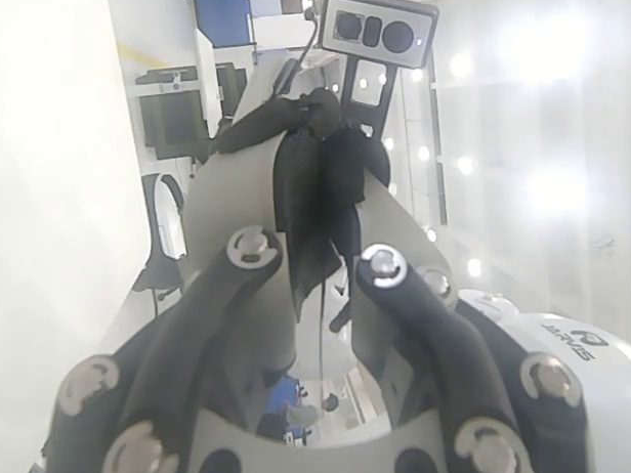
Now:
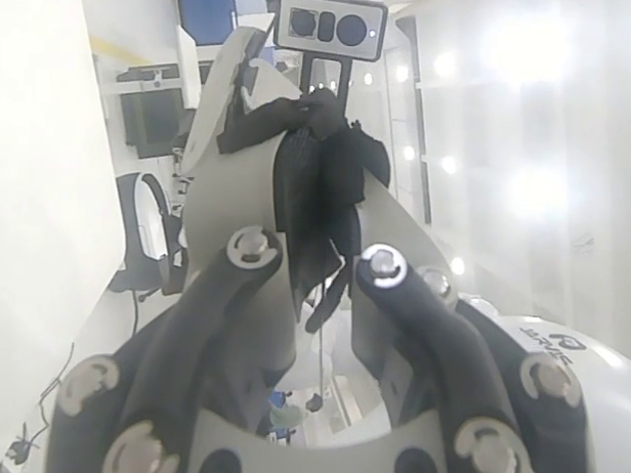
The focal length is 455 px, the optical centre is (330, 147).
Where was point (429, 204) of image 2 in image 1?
[445, 205]
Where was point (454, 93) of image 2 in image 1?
[469, 93]
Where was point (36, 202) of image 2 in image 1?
[71, 200]
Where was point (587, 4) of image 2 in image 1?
[606, 2]
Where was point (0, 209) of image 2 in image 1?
[40, 207]
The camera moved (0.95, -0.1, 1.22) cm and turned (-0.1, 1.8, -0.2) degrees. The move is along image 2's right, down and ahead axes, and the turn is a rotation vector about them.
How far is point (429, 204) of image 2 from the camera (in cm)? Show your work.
In image 1: (445, 205)
Lens distortion: small
Without the rotation = (445, 205) rotated by (0.1, -1.8, 0.2) degrees = (430, 204)
Shift in x = 430 − 429 = 1 px, too small to triangulate
Estimated depth ≈ 673.5 cm
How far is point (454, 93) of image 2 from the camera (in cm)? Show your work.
In image 1: (469, 93)
Lens distortion: small
Without the rotation = (469, 93) rotated by (0.1, -1.8, 0.2) degrees = (454, 93)
Shift in x = 454 − 454 = 0 px, too small to triangulate
Estimated depth ≈ 595.2 cm
